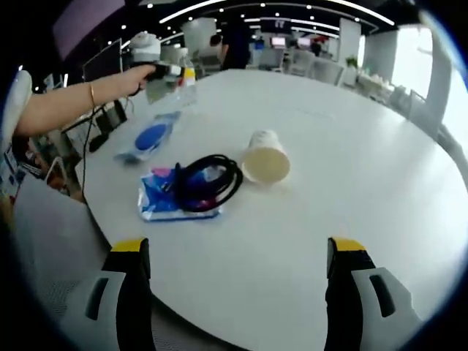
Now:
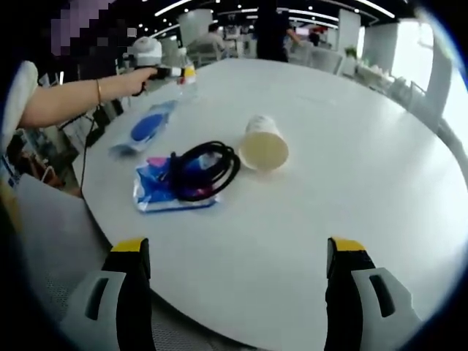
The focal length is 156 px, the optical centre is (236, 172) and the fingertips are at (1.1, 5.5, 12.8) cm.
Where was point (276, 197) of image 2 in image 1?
[277, 208]
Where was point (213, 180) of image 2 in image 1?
[217, 193]
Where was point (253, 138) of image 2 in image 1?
[256, 153]
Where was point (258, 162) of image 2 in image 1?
[260, 176]
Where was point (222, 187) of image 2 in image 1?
[226, 199]
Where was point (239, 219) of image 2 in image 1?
[241, 230]
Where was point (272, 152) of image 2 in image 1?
[274, 166]
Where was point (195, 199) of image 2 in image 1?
[199, 210]
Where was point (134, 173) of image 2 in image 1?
[139, 182]
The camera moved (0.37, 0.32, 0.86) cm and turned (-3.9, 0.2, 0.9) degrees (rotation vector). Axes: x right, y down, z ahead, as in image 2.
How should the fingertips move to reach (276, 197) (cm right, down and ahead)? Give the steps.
Same point in image 1: (277, 208)
Lens distortion: small
Without the rotation = (277, 208) rotated by (3.9, -0.2, -0.9) degrees = (276, 196)
Parallax in y = 196 - 197 = -1 px, too small to triangulate
Depth ≈ 20.7 cm
Right of the camera = (x - centre x) × depth / focal length = (276 - 236) × 20.7 / 156 = 5.3 cm
Down from the camera = (y - centre y) × depth / focal length = (197 - 172) × 20.7 / 156 = 3.3 cm
From the fingertips = (right, down, depth) - fingertips = (5.3, 3.3, 20.7) - (1.1, 5.5, 12.8) = (4.2, -2.2, 7.9) cm
Between the fingers? no
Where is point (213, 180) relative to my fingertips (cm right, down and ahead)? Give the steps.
Same point in image 1: (217, 193)
Lens distortion: small
Without the rotation = (217, 193) rotated by (3.9, -0.2, -0.9) degrees = (217, 183)
Parallax in x = 217 - 213 = 4 px, too small to triangulate
Depth ≈ 19.5 cm
Right of the camera = (x - centre x) × depth / focal length = (213 - 236) × 19.5 / 156 = -2.9 cm
Down from the camera = (y - centre y) × depth / focal length = (180 - 172) × 19.5 / 156 = 1.0 cm
From the fingertips = (right, down, depth) - fingertips = (-2.9, 1.0, 19.5) - (1.1, 5.5, 12.8) = (-4.0, -4.5, 6.7) cm
Between the fingers? no
